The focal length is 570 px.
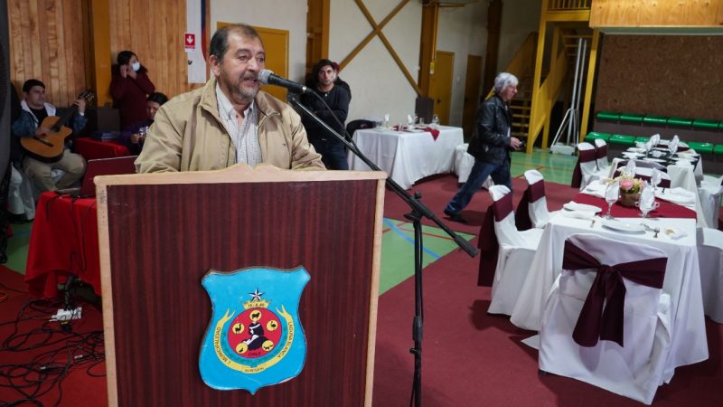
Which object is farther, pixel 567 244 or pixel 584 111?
pixel 584 111

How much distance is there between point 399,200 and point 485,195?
1.27m

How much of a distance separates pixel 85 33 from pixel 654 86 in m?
10.8

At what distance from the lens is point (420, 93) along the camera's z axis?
1274 cm

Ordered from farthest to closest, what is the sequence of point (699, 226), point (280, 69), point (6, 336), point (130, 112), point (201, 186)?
point (280, 69), point (130, 112), point (699, 226), point (6, 336), point (201, 186)

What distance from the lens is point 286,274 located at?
142 centimetres

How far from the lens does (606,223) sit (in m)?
3.20

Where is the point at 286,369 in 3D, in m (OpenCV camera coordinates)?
(-0.20, 0.44, 1.49)

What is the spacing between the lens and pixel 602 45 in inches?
498

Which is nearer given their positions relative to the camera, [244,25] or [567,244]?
[244,25]

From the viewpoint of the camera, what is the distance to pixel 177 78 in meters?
7.54

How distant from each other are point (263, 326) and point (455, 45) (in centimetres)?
1343

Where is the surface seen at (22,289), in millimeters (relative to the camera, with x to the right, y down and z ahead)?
(-2372, 603, 3953)

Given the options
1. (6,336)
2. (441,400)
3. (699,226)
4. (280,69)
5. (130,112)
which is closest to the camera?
(441,400)

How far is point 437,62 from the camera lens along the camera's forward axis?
13352 mm

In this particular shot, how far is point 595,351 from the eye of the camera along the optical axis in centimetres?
297

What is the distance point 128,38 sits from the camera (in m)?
6.84

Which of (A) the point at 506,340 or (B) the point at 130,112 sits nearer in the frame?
(A) the point at 506,340

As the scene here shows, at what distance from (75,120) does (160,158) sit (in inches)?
201

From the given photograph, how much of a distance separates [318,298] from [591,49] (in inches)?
487

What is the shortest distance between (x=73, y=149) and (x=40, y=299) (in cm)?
300

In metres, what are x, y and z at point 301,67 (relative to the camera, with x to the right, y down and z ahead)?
(-1.01, -2.29, 9.53)

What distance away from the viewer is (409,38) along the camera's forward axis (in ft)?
39.7
